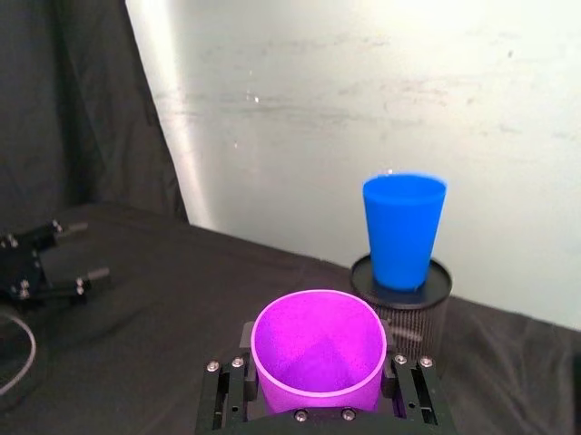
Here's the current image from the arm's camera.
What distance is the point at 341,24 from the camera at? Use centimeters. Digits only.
66.1
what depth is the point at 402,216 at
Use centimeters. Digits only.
25.6
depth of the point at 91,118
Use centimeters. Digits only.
82.3
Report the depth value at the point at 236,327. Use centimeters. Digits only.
41.0
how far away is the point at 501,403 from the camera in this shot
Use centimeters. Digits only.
29.6
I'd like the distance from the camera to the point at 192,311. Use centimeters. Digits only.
44.1
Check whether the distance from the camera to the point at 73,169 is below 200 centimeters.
yes
